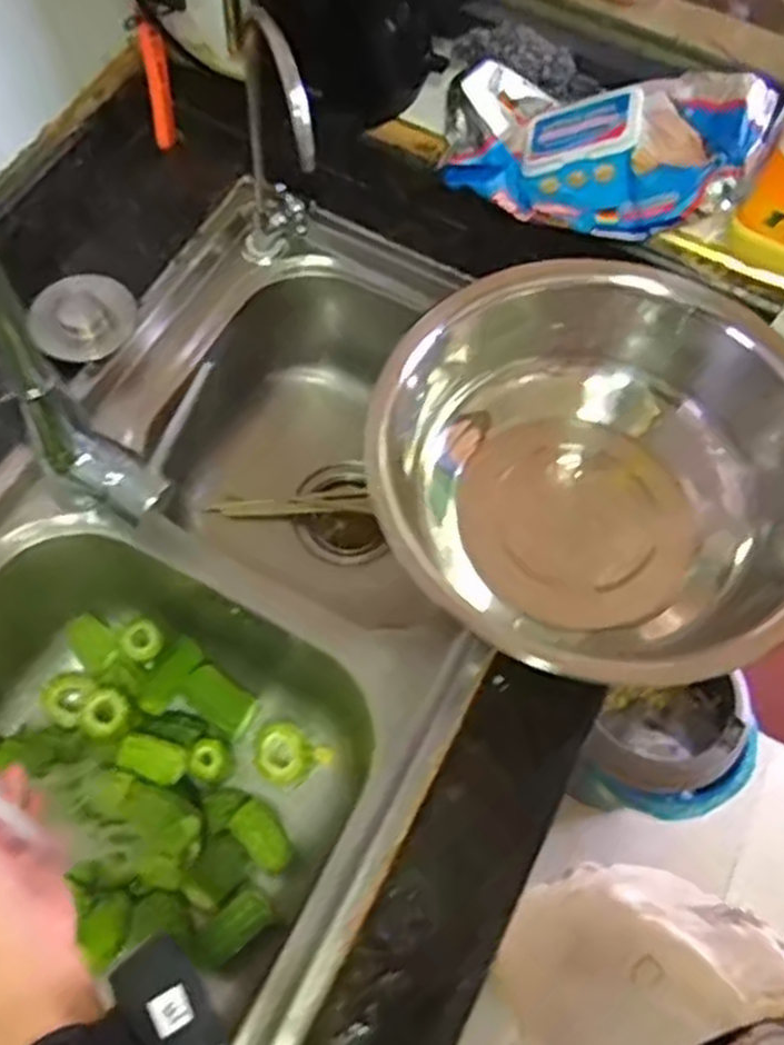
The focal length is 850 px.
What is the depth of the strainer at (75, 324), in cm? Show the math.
Edges: (27, 318), (137, 318)
Actual size ≈ 9.0 cm
Size in the image = 137 − 27 = 110 px
Distance from the camera = focal length × actual size ÷ size in the image = 850 × 9.0 ÷ 110 = 69.5 cm
